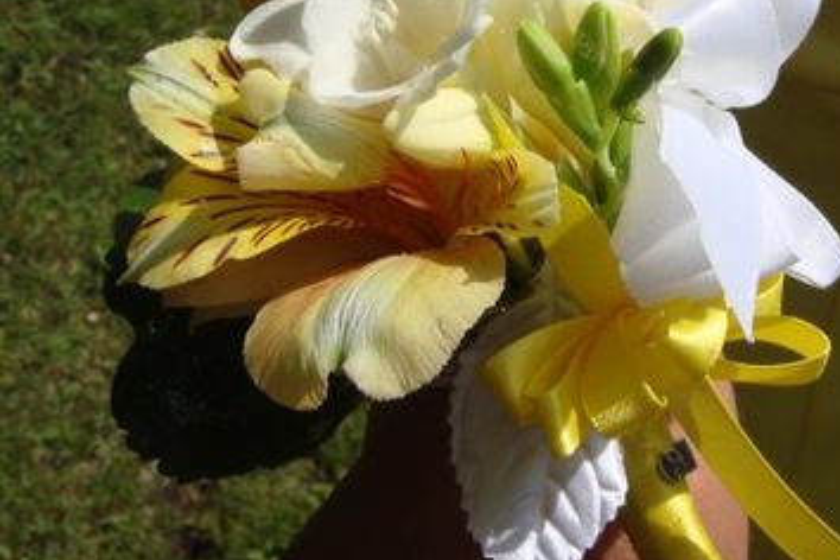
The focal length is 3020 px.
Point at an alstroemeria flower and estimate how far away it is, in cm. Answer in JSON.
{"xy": [350, 247], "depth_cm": 42.4}
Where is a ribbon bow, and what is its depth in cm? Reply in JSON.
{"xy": [679, 385], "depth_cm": 42.8}
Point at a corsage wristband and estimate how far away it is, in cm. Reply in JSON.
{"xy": [518, 164], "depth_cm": 40.9}
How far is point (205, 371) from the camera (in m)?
0.463
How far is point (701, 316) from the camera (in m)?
0.425
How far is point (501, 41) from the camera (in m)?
0.421
